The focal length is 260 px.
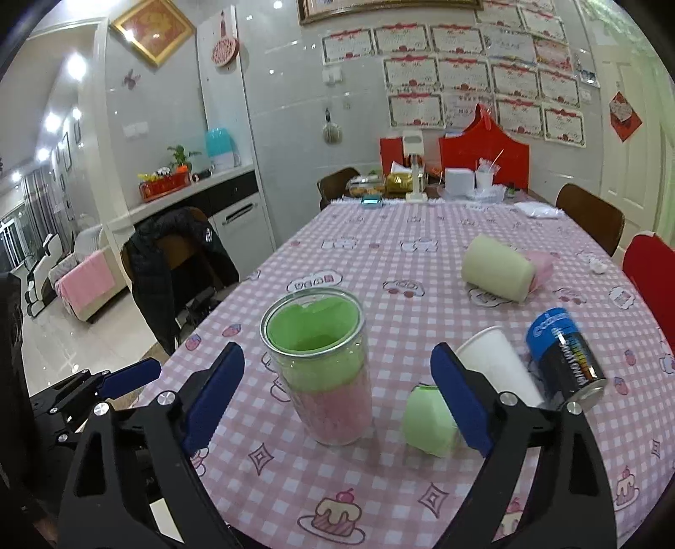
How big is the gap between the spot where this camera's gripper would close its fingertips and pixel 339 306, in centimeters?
5.7

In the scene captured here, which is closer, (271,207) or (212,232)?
(212,232)

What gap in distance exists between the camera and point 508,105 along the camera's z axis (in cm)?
85.6

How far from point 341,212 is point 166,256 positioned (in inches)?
26.78

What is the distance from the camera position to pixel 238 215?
139.8 centimetres

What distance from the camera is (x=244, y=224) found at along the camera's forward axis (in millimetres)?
1461

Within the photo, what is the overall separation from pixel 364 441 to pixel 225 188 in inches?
55.53

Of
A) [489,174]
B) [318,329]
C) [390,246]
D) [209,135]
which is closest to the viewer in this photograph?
[318,329]

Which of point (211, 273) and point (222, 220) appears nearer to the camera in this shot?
point (211, 273)

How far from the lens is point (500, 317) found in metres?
0.31

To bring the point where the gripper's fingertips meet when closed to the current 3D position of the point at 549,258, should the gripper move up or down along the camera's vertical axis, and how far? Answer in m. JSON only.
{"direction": "up", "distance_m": 0.066}

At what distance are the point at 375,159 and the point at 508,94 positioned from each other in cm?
81.8

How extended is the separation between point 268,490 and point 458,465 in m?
0.17

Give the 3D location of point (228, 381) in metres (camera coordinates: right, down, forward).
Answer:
(-0.044, 0.043, 0.094)

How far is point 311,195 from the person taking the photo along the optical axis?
1490mm

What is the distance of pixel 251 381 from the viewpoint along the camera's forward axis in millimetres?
283

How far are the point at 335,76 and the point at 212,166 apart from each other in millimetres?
895

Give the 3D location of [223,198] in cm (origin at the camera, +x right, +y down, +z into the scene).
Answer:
(-60.8, -41.9, 128.4)

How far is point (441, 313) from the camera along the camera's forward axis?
1.120 feet

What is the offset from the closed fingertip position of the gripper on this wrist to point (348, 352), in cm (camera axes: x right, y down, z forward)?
(0.6, 0.8, 1.8)

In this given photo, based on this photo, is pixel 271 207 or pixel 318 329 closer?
pixel 318 329

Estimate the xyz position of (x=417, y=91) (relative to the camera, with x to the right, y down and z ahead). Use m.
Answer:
(0.401, -0.902, 0.994)

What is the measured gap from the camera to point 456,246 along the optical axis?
50.3 centimetres

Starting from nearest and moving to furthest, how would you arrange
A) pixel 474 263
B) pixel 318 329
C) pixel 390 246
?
1. pixel 318 329
2. pixel 474 263
3. pixel 390 246

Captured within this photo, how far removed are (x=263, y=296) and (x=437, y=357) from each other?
377mm

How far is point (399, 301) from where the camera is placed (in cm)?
38.0

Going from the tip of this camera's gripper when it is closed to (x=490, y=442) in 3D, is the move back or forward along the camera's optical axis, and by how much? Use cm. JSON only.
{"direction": "back", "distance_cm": 7.3}
